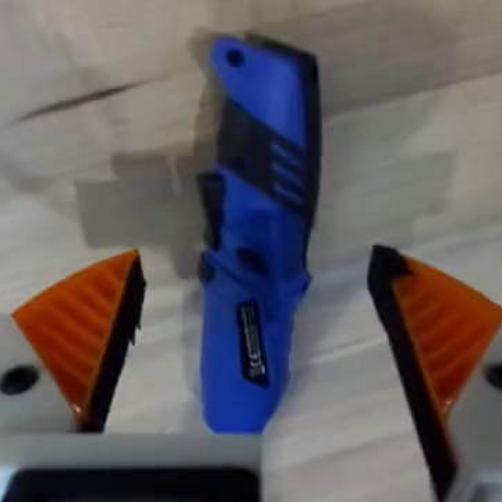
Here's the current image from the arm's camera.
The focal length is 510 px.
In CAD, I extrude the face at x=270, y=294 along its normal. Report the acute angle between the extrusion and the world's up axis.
approximately 12°
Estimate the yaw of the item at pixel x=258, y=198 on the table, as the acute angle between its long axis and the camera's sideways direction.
approximately 87°
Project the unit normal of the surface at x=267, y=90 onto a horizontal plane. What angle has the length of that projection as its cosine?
approximately 77°
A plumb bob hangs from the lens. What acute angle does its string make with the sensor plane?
approximately 61°
